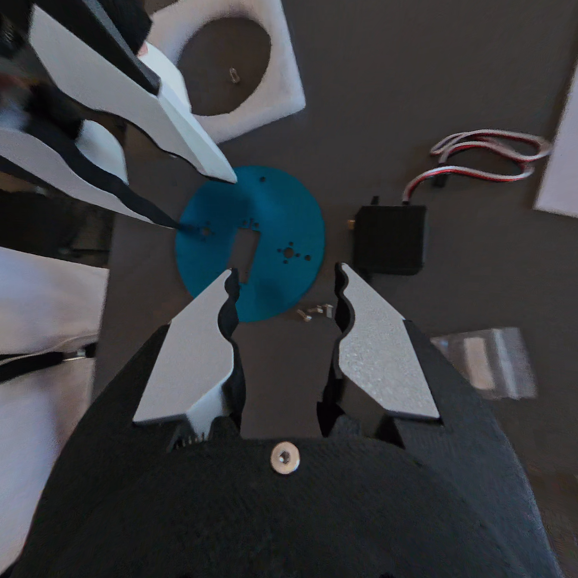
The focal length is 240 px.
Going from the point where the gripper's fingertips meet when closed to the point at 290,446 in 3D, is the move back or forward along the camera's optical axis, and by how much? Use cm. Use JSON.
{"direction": "back", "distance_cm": 10.1}

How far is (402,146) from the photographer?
0.17m

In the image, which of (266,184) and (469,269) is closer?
(469,269)

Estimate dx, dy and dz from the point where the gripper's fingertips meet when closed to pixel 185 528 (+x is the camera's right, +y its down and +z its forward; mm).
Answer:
(-16, 54, -112)

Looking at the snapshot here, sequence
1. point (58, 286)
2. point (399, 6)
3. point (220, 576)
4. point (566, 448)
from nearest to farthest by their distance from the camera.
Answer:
1. point (220, 576)
2. point (566, 448)
3. point (399, 6)
4. point (58, 286)

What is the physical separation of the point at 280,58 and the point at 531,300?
9.13 inches

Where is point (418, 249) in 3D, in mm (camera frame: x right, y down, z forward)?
(76, -23, 142)

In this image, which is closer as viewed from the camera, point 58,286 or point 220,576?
point 220,576

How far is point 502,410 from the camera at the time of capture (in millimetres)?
144

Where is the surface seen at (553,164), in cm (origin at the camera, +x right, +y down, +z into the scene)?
(16.0, -7.5, 14.7)

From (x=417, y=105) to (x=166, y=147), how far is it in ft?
0.54

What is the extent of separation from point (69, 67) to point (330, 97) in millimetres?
154

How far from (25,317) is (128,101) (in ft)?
0.78

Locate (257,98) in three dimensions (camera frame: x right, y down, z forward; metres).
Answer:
(-0.023, -0.140, 0.179)

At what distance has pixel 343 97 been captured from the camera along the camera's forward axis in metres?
0.18

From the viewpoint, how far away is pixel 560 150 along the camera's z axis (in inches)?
5.76

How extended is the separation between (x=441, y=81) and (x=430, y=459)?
8.70 inches

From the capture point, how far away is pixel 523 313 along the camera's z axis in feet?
0.48

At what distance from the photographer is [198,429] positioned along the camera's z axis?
6.6cm

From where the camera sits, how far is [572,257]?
0.14m

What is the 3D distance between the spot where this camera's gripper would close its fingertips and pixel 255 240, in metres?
0.05

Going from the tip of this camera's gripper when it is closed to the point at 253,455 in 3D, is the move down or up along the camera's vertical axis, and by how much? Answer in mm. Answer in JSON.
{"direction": "down", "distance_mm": 48}

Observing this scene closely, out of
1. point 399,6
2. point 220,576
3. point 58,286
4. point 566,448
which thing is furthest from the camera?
point 58,286

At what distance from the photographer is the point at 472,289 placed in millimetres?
152

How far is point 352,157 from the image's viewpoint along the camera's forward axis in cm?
17.3

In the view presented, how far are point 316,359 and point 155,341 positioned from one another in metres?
0.11

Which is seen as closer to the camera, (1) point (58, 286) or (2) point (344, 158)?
(2) point (344, 158)
